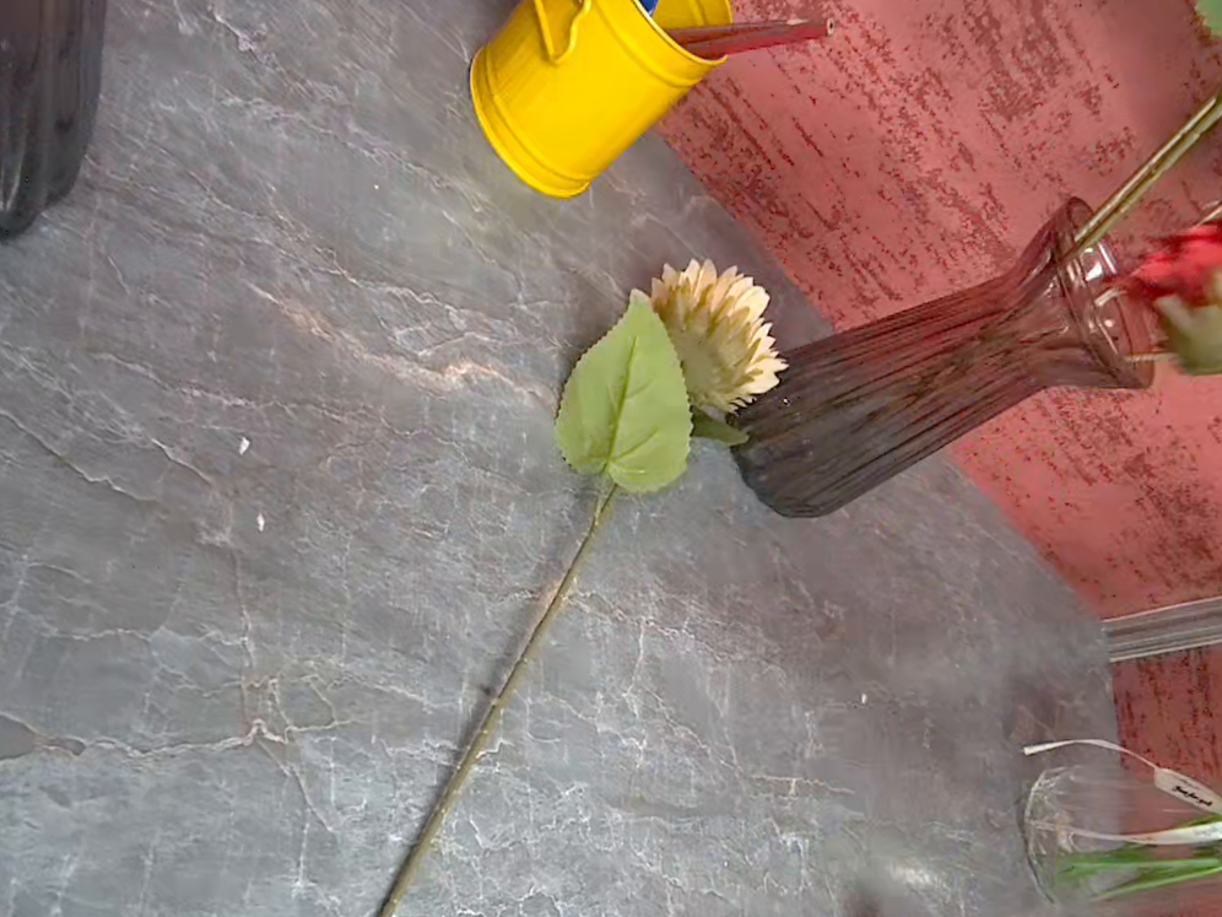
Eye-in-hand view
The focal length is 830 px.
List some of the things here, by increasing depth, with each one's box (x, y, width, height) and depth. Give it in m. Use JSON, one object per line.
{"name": "yellow artificial flower", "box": [650, 260, 135, 159], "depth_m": 0.450}
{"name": "clear glass vase", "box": [735, 200, 417, 317], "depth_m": 0.480}

